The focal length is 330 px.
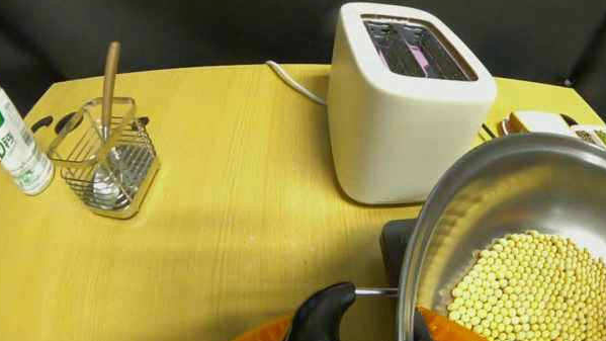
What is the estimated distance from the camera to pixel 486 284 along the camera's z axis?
17.2 centimetres

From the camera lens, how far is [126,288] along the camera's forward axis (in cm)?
26.5

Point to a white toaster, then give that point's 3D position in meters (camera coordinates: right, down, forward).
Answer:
[403, 101], at (0.072, -0.058, 0.228)

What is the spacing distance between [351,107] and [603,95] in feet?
3.104

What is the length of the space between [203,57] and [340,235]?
0.535 m

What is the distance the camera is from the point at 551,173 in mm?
183

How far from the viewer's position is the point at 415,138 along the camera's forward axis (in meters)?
0.259

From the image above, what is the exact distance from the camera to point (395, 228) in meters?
0.261

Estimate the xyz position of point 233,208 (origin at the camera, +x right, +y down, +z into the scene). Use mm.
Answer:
(-75, 45, 340)

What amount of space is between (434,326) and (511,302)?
0.326 ft

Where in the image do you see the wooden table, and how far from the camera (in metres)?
[195, 243], 0.308 metres

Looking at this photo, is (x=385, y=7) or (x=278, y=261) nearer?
(x=278, y=261)

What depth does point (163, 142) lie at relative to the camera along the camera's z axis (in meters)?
0.408

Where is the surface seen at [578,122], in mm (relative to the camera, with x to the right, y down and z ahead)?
(501, -103, 441)

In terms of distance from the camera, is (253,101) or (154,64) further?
(154,64)

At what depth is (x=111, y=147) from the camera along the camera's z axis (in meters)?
0.274

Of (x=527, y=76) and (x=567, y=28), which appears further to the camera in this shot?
(x=527, y=76)

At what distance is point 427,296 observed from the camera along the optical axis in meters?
0.157

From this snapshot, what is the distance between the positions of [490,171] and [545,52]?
800 millimetres

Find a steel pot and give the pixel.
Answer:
(570, 202)

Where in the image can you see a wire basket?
(106, 152)

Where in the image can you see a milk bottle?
[3,132]
